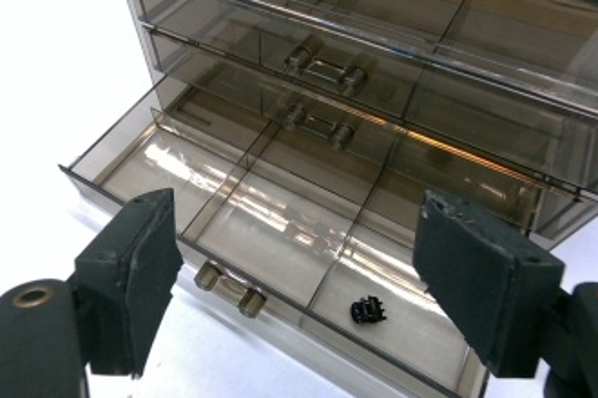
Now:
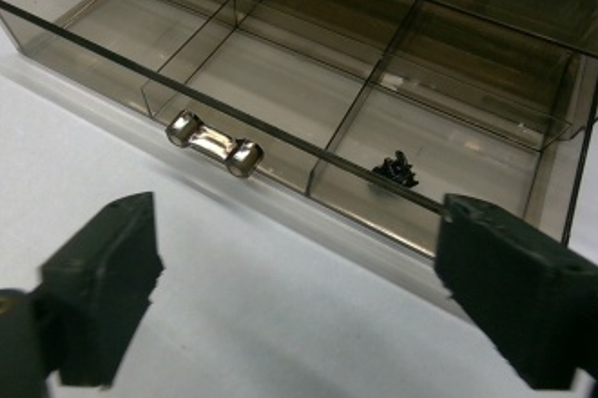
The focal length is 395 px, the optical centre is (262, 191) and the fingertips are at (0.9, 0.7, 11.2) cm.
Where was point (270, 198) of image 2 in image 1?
[273, 327]
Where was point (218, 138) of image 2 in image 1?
[233, 286]
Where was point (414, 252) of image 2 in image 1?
[380, 376]
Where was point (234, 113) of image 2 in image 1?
[244, 277]
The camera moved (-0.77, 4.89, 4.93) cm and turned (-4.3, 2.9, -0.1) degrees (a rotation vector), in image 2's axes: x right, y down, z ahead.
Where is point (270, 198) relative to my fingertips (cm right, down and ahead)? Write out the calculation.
In image 1: (273, 327)
Lens distortion: small
Without the rotation = (273, 327) rotated by (4.3, -2.9, 0.1) degrees = (253, 295)
Shift in y = 295 − 198 = 97 px
Pixels from centre = 295 − 191 = 104 px
Depth = (focal length × move down − pixels from centre × move ahead) ÷ shift = (395 × 4.89 − 104 × 4.93) ÷ 97 = (1931.55 − 512.72) ÷ 97 = 1418.83 ÷ 97 = 14.6 cm
Right of the camera = (x − centre x) × depth ÷ focal length = (270 − 262) × 14.6 ÷ 395 = 0.3 cm
Down from the camera = (y − centre y) × depth ÷ focal length = (198 − 191) × 14.6 ÷ 395 = 0.3 cm
From the fingertips = (right, down, depth) − fingertips = (0.3, 0.3, 14.6) − (0.9, 0.7, 11.2) = (-0.6, -0.4, 3.4) cm
Between the fingers? no
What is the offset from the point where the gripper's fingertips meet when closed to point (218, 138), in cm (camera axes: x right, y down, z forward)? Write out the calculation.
In image 1: (233, 286)
Lens distortion: small
Without the rotation = (233, 286) rotated by (4.3, -2.9, 0.1) degrees = (213, 255)
Shift in y = 255 − 138 = 117 px
Pixels from centre = 255 − 191 = 64 px
Depth = (focal length × move down − pixels from centre × move ahead) ÷ shift = (395 × 4.89 − 64 × 4.93) ÷ 117 = (1931.55 − 315.52) ÷ 117 = 1616.03 ÷ 117 = 13.8 cm
Right of the camera = (x − centre x) × depth ÷ focal length = (218 − 262) × 13.8 ÷ 395 = -1.5 cm
Down from the camera = (y − centre y) × depth ÷ focal length = (138 − 191) × 13.8 ÷ 395 = -1.9 cm
From the fingertips = (right, down, depth) − fingertips = (-1.5, -1.9, 13.8) − (0.9, 0.7, 11.2) = (-2.4, -2.6, 2.6) cm
Between the fingers? no
